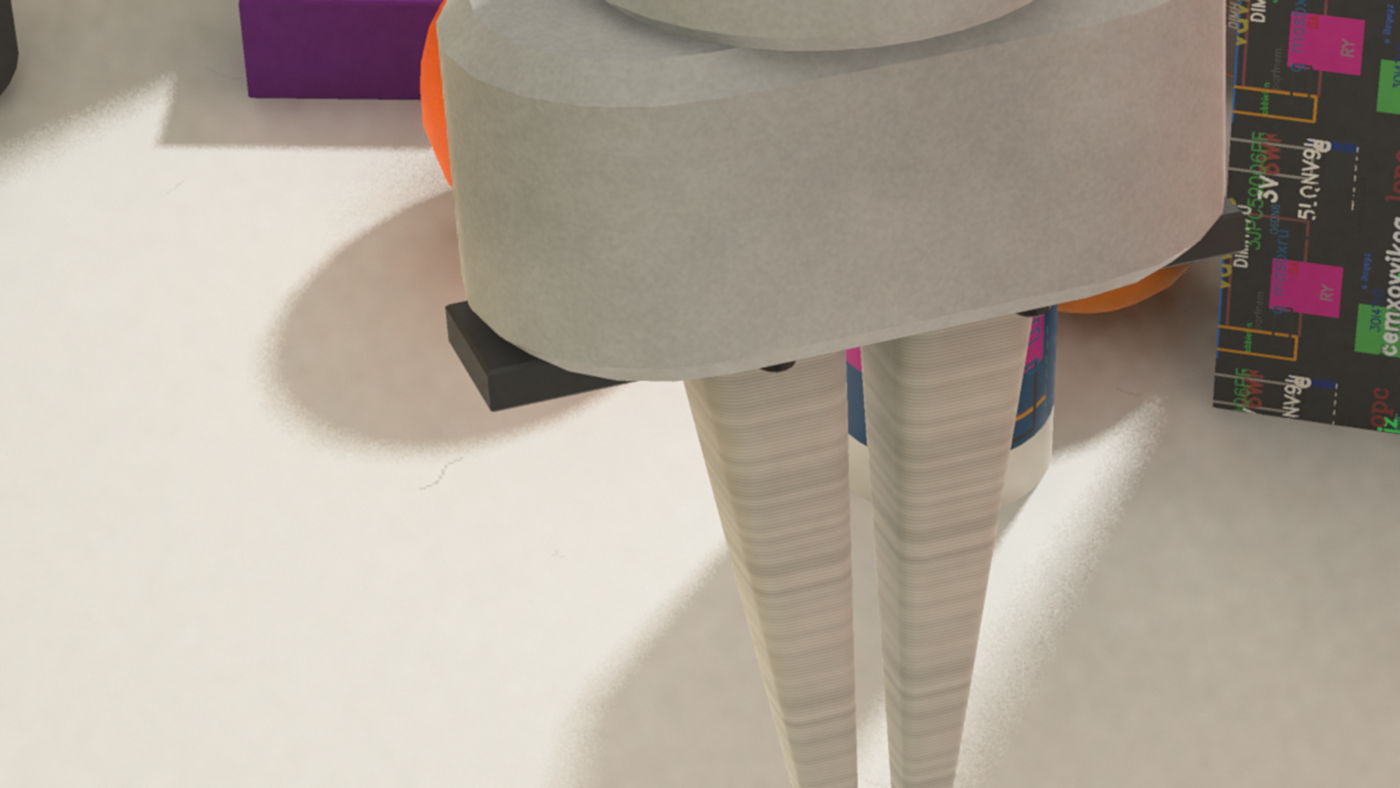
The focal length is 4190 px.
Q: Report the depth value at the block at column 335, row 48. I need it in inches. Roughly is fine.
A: 40
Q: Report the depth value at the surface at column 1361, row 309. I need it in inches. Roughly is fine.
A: 35
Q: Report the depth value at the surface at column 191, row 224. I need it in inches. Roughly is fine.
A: 39
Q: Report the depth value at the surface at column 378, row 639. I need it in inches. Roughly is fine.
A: 34
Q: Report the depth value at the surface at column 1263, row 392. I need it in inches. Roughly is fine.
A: 36
